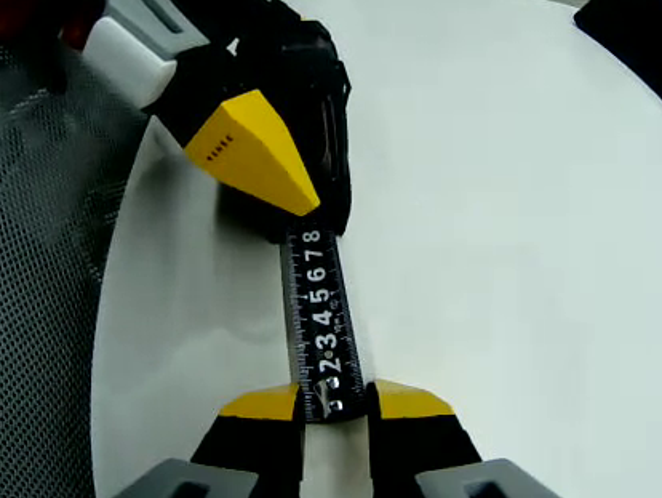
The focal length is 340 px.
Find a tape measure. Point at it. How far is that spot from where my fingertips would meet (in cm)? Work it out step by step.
Where the fingertips would meet: at (336, 381), depth ≈ 12.5 cm
Tape measure: at (319, 319), depth ≈ 12.6 cm
Ahead = object depth − fingertip depth = 12.6 − 12.5 = 0.1 cm
Right of the fingertips ≈ -0.7 cm
Down from the fingertips ≈ -2.6 cm
Total distance = √(ahead² + right² + down²) = √(0.1² + (-0.7)² + (-2.6)²) = 2.7 cm
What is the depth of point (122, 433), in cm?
11.2
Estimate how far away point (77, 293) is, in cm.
15.4
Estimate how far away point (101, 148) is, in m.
0.20
